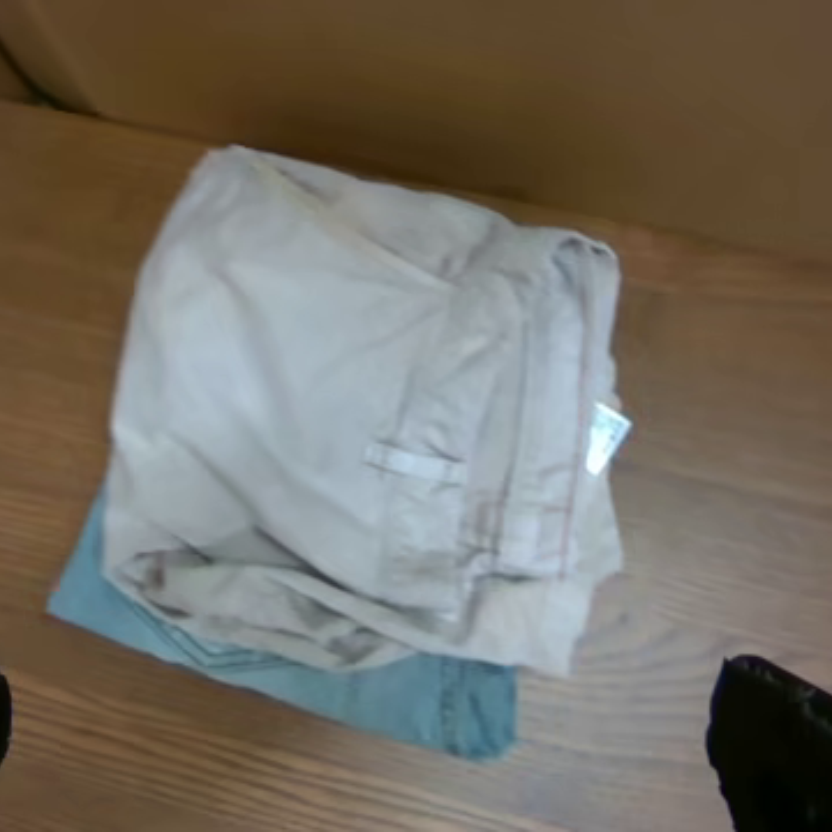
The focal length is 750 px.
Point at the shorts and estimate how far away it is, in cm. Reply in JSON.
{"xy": [357, 440], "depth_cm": 40.0}
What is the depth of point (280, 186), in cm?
41.0
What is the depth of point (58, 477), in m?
0.47
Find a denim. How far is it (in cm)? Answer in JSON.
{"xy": [313, 666], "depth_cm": 39.1}
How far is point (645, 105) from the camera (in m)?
0.39
